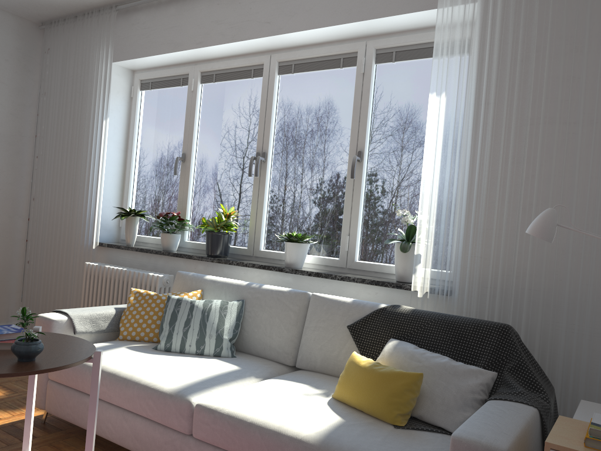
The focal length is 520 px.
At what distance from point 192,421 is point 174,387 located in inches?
7.2

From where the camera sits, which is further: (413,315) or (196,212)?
(196,212)

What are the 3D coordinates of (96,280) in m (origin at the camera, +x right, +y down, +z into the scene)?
(-1.57, 0.35, 4.01)

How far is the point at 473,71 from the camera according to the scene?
264 cm

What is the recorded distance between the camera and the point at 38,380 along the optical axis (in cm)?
276

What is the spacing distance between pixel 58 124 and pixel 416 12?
10.8ft

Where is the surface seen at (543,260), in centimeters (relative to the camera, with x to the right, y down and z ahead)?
(113, 12, 242)

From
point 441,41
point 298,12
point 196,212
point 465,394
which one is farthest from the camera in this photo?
point 196,212

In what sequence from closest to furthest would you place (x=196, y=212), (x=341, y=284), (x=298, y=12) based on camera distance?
(x=341, y=284) → (x=298, y=12) → (x=196, y=212)

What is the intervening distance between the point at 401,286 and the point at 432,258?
254mm

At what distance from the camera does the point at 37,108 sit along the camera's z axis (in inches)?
196

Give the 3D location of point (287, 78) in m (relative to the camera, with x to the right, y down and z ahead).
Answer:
(-0.09, -1.11, 3.69)

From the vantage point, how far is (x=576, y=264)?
234cm

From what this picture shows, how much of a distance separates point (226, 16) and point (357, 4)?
1052 millimetres

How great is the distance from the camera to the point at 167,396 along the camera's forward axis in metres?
2.23

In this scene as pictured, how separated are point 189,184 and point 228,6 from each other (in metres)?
1.34

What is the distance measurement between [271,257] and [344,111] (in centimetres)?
111

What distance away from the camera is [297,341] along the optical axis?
2.80 meters

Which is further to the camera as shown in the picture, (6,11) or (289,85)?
(6,11)

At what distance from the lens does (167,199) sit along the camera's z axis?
430 centimetres

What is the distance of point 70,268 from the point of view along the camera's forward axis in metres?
4.44

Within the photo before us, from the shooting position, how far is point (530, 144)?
2492mm

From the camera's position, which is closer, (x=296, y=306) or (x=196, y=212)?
(x=296, y=306)
